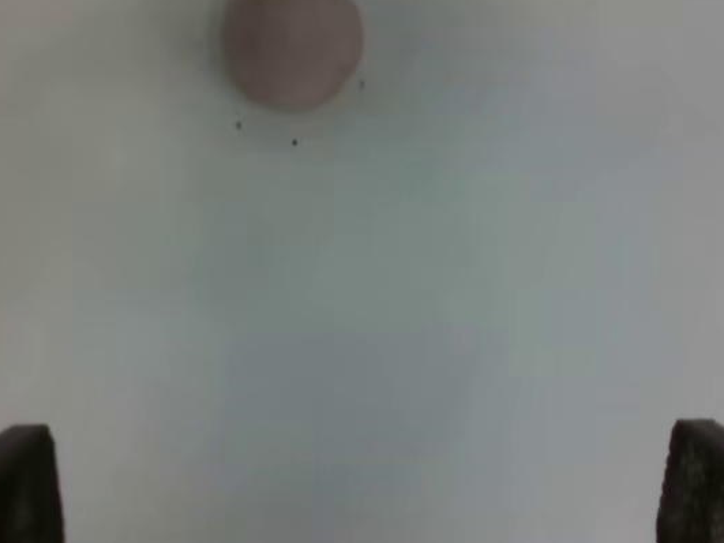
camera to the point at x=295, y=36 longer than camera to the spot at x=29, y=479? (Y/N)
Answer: Y.
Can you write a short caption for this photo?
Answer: Pinkish-brown round object on a pale surface
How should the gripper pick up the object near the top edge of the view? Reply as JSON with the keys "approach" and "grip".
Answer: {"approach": "move until the object is centred between the open fingers, then lower slowly", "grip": "close gently on opposite sides, as it may be soft"}
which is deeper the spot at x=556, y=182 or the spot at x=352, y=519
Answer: spot at x=556, y=182
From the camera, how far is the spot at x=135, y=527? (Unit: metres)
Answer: 0.352
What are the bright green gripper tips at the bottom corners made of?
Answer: They're dark, not green; material unclear.
